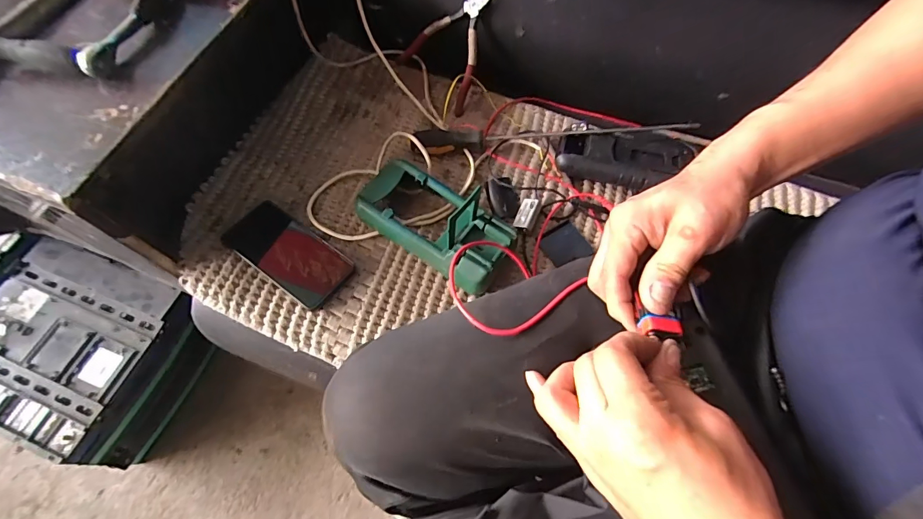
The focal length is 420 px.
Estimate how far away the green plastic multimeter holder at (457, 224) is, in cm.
53.0
